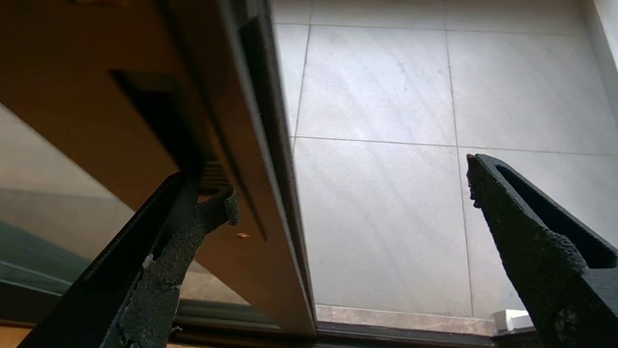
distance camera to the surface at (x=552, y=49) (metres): 1.6
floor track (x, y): (x=396, y=346)
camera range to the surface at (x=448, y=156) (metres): 1.4
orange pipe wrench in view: false
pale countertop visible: false
